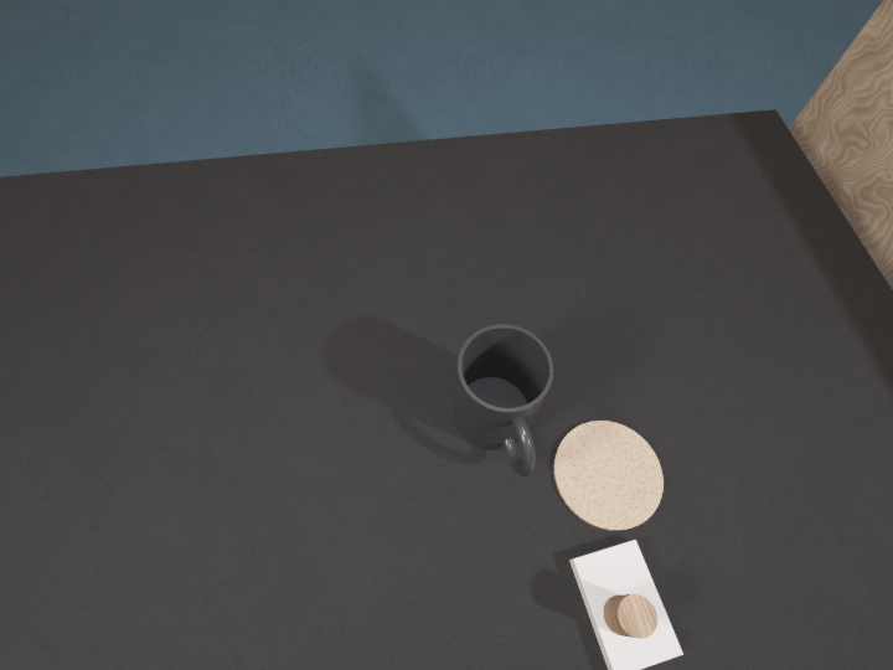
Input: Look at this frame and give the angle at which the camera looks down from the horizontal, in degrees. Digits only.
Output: 62
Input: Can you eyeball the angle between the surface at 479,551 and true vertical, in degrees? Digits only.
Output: 90
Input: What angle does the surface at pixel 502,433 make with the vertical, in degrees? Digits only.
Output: 0
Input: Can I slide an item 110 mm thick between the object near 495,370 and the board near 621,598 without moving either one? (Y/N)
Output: N
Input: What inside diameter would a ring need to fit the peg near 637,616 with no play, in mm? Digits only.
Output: 27
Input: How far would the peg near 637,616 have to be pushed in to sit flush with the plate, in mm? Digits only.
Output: 37
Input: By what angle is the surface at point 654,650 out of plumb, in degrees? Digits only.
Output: 90
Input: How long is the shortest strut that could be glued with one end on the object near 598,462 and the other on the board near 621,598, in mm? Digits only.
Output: 9
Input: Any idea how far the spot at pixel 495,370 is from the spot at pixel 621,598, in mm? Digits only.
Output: 206
